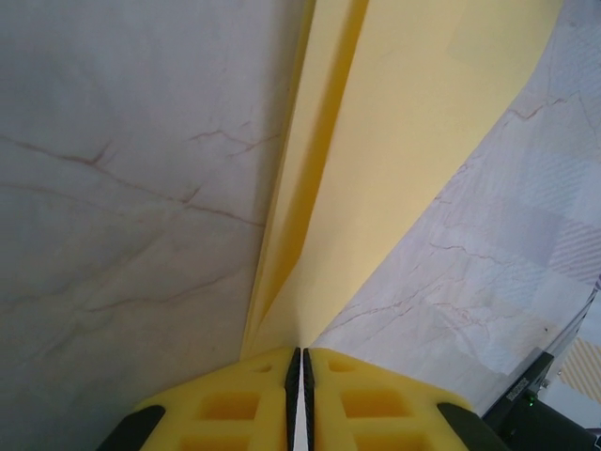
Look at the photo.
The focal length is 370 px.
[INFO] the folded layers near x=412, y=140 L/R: right
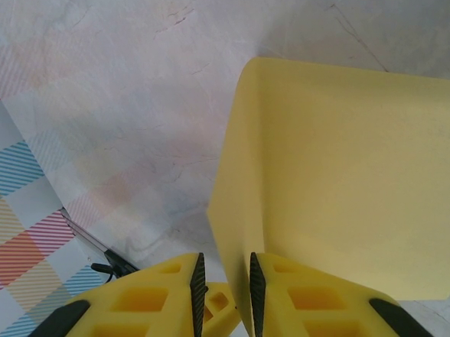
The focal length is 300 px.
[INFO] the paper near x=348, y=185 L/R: right
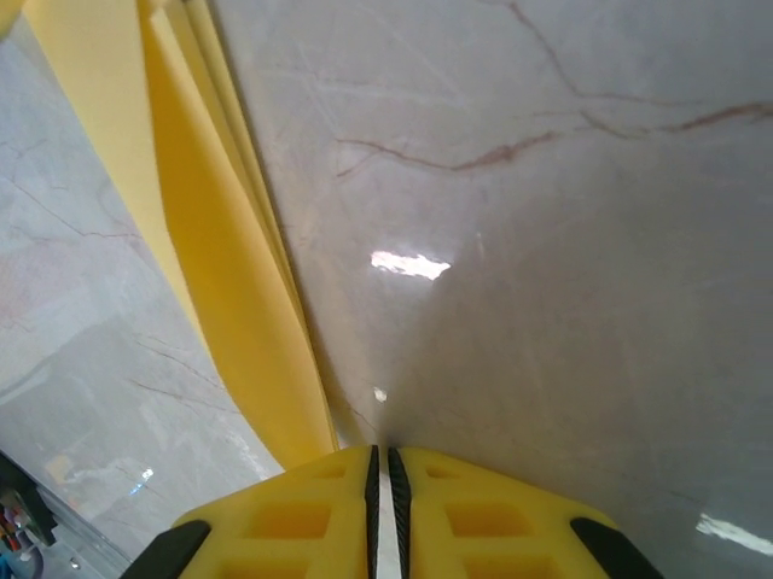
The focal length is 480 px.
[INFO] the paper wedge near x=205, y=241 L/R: left
